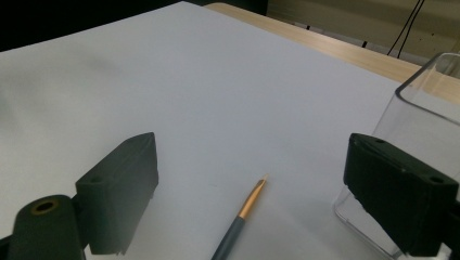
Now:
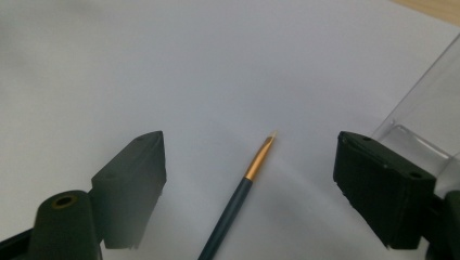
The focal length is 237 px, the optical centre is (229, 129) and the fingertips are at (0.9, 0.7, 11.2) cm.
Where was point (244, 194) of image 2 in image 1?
[237, 232]
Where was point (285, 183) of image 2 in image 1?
[276, 223]
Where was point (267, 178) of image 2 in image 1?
[259, 218]
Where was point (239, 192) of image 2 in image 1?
[232, 230]
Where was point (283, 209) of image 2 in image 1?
[274, 248]
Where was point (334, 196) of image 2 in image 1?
[322, 236]
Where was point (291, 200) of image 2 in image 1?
[282, 240]
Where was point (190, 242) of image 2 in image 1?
out of view
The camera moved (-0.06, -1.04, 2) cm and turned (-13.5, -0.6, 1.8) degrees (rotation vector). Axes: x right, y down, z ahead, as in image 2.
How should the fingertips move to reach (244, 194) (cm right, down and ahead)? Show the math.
Match in image 1: (237, 232)
Lens distortion: small
With the camera's turn undone = (237, 232) rotated by (13.5, 0.6, -1.8) degrees = (241, 170)
Disparity in y = 170 - 194 = -24 px
Pixels from centre = 170 - 129 = 41 px
Depth = (focal length * move down - pixels from centre * move ahead) / disparity = (237 * (-1.04) - 41 * 2) / (-24) = (-246.48 - 82) / (-24) = -328.48 / (-24) = 13.7 cm
Right of the camera = (x - centre x) * depth / focal length = (244 - 229) * 13.7 / 237 = 0.9 cm
Down from the camera = (y - centre y) * depth / focal length = (194 - 129) * 13.7 / 237 = 3.8 cm
From the fingertips = (right, down, depth) - fingertips = (0.9, 3.8, 13.7) - (0.9, 0.7, 11.2) = (0.0, 3.1, 2.5) cm
Would closing now pinch that exact spot? no
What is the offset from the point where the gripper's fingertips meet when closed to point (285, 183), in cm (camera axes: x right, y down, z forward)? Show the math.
Match in image 1: (276, 223)
Lens distortion: small
With the camera's turn undone = (276, 223) rotated by (13.5, 0.6, -1.8) degrees = (278, 162)
Disparity in y = 162 - 183 = -21 px
Pixels from centre = 162 - 129 = 33 px
Depth = (focal length * move down - pixels from centre * move ahead) / disparity = (237 * (-1.04) - 33 * 2) / (-21) = (-246.48 - 66) / (-21) = -312.48 / (-21) = 14.9 cm
Right of the camera = (x - centre x) * depth / focal length = (285 - 229) * 14.9 / 237 = 3.5 cm
Down from the camera = (y - centre y) * depth / focal length = (183 - 129) * 14.9 / 237 = 3.4 cm
From the fingertips = (right, down, depth) - fingertips = (3.5, 3.4, 14.9) - (0.9, 0.7, 11.2) = (2.6, 2.7, 3.7) cm
Would closing now pinch that exact spot? no
